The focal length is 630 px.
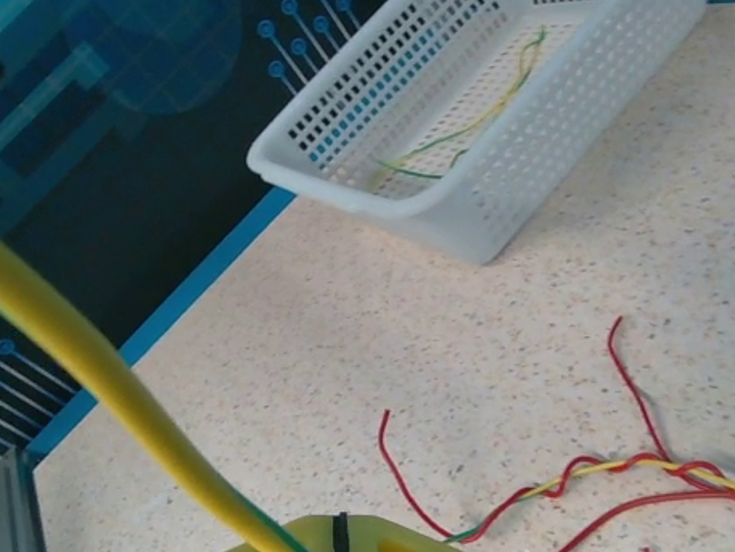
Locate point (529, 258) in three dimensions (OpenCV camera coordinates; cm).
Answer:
(11.1, -1.2, 44.3)

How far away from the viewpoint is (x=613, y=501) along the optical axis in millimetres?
306

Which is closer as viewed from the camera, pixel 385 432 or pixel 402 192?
pixel 385 432

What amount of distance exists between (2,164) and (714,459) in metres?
0.633

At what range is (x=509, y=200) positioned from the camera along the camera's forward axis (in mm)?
429

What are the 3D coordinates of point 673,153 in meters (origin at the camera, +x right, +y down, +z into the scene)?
(0.203, -0.081, 0.435)

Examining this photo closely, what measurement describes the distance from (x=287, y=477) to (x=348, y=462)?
50mm

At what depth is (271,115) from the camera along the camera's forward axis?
732 mm

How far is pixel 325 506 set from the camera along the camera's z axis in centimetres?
39.6

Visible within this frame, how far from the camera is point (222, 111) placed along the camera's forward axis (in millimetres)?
701

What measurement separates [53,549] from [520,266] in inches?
18.01

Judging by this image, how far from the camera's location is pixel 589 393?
1.155ft

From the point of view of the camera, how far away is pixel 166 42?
0.648m

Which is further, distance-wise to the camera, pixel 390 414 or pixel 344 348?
pixel 344 348

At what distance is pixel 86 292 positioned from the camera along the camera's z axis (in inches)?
26.70

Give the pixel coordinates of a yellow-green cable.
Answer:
[60,327]

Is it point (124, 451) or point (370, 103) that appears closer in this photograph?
point (124, 451)

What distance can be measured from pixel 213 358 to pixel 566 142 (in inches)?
13.88
